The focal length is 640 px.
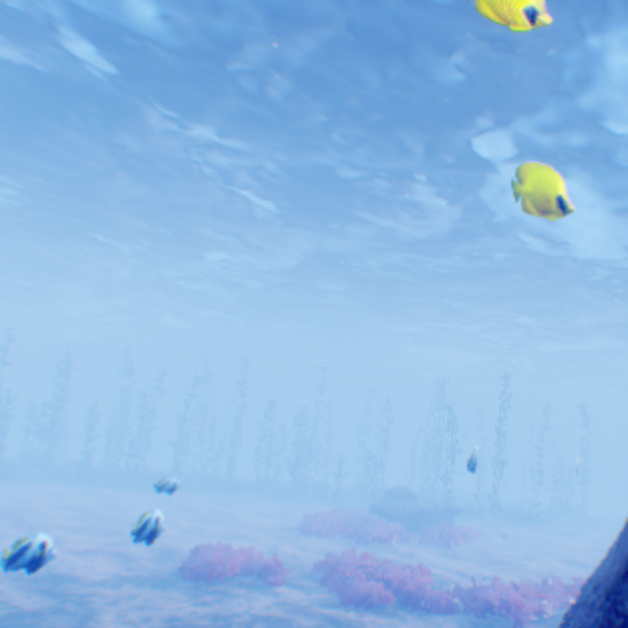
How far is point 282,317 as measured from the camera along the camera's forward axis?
171 ft

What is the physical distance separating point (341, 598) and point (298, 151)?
14515mm

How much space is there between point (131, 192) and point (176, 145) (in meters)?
6.02

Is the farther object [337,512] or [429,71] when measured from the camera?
[337,512]

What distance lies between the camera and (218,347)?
7521 cm

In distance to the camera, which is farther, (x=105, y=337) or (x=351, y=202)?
(x=105, y=337)

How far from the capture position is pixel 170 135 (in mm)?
22935

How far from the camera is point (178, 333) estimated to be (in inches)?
2679

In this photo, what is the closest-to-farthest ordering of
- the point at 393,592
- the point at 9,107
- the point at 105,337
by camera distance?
the point at 393,592, the point at 9,107, the point at 105,337

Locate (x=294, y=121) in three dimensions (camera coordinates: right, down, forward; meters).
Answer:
(-0.36, -5.65, 20.34)

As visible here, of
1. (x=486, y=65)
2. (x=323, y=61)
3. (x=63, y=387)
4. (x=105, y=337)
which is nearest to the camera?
(x=486, y=65)

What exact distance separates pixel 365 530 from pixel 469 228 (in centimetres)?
1288

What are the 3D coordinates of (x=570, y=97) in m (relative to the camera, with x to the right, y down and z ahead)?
(6.66, -5.57, 16.18)

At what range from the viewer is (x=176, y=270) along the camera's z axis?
1639 inches

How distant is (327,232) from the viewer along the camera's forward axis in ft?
98.5

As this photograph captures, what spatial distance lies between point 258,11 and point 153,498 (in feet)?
76.5

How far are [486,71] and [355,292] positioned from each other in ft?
82.8

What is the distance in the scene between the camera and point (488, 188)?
73.4ft

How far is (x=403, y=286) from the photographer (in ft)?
123

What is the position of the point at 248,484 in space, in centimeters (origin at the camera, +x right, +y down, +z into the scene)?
(-383, 1084, 4140)

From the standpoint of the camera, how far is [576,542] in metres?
25.9

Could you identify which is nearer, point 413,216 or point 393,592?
point 393,592

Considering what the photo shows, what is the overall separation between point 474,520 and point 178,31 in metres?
25.9
